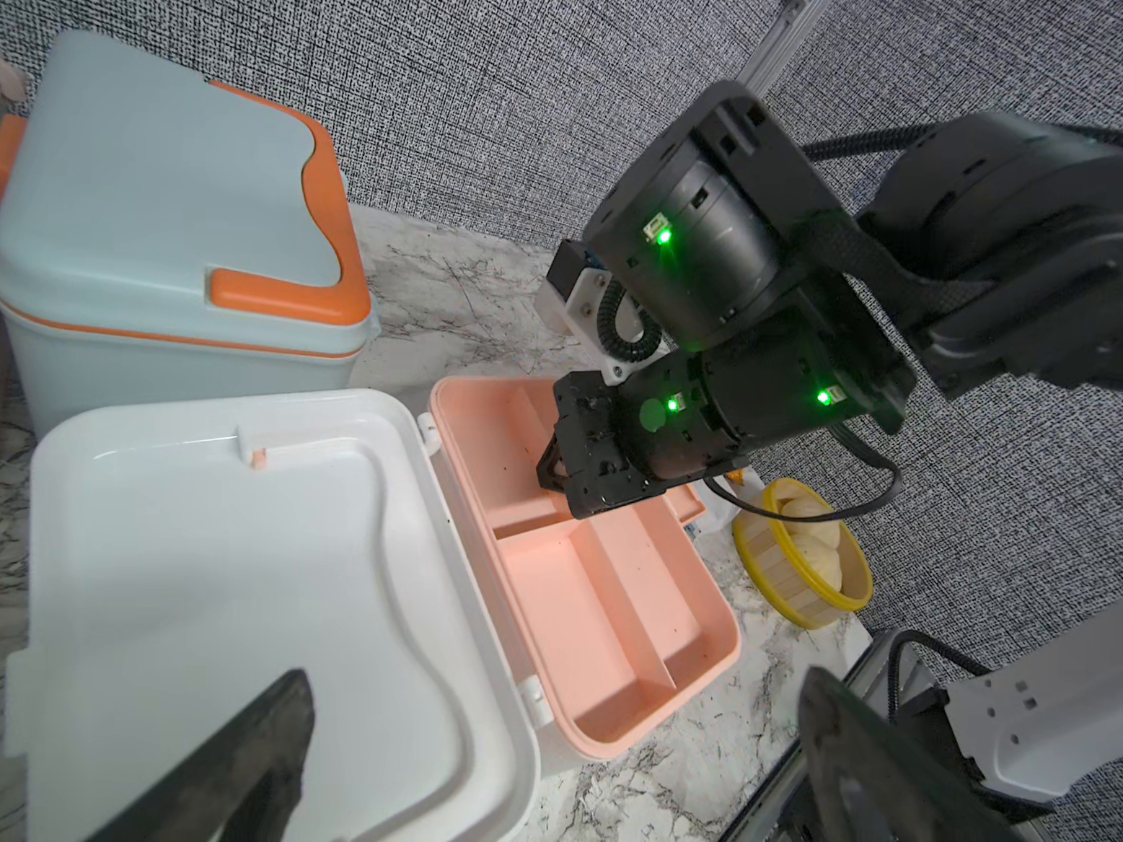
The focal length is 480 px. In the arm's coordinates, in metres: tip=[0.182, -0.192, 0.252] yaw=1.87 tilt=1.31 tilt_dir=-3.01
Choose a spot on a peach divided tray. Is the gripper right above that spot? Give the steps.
Peach divided tray: pixel (586, 599)
Going straight down, the gripper lands at: (350, 810)
Error right in the picture ≈ 0.121 m
Error up in the picture ≈ 0.111 m
Picture right, in the arm's axes = (cos(yaw), sin(yaw)) = (cos(1.87), sin(1.87)) = (-0.295, 0.956)
Picture up, in the arm's axes = (-sin(yaw), cos(yaw)) = (-0.956, -0.295)
Move = error right × picture right + error up × picture up = 0.121 × (-0.295, 0.956) + 0.111 × (-0.956, -0.295) = (-0.142, 0.083) m
New position = tip + move = (0.182, -0.192) + (-0.142, 0.083) = (0.040, -0.109) m
Length of the move = √((-0.142)² + 0.083²) = 0.164 m
Lined up (within 0.02 m)? 0.164 ≥ 0.02, so no
